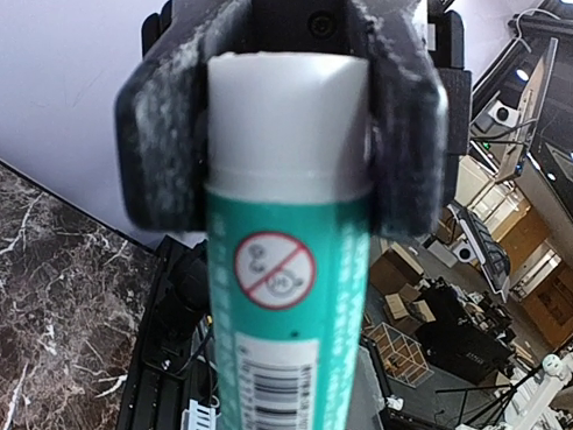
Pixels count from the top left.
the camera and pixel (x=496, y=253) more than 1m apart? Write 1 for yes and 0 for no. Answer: 0
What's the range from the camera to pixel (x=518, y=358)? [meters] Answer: From where the picture was taken, pixel (x=518, y=358) is about 3.71m away.
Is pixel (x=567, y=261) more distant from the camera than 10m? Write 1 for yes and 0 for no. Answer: 0
